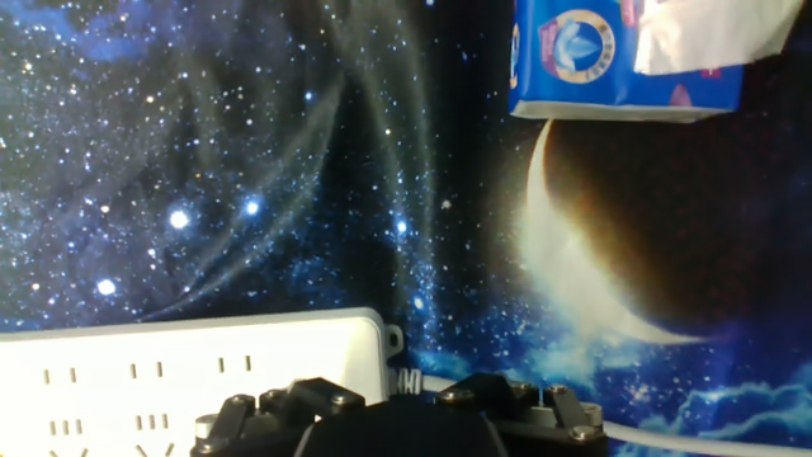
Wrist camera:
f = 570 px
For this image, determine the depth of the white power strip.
~0.273m
